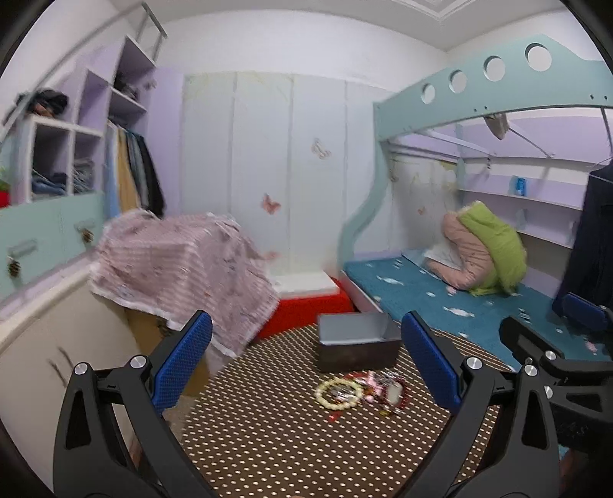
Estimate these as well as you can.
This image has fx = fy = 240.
Question: How far off is the surface at x=160, y=177 from whoever took this picture?
A: 1.96 metres
B: 1.25 metres
C: 0.50 metres
D: 0.79 metres
Answer: B

Question: As seen in the photo, which lies farther from the camera: the surface at x=173, y=144 or the surface at x=382, y=235?
A: the surface at x=382, y=235
B: the surface at x=173, y=144
Answer: A

Question: distance the surface at x=382, y=235 and the surface at x=365, y=305
A: 0.67 metres
B: 2.07 metres
C: 0.38 metres
D: 1.18 metres
Answer: A

Question: What is the depth value of the surface at x=380, y=146?
A: 1.55 metres
B: 4.47 metres
C: 2.63 metres
Answer: A

Question: Say whether the surface at x=373, y=227 is located less than 1.2 metres from the camera that shot this.
A: Yes
B: No
Answer: B

Question: Let me know the depth of the surface at x=366, y=198.
A: 4.94 metres
B: 2.87 metres
C: 1.67 metres
D: 8.51 metres
Answer: C

Question: Tell me the distance between the camera and the surface at x=365, y=305.
A: 1.31 metres
B: 0.77 metres
Answer: A

Question: Measure the surface at x=373, y=227 to the surface at x=380, y=146, straight line.
A: 0.43 metres
B: 0.61 metres
C: 0.86 metres
D: 1.21 metres
Answer: B

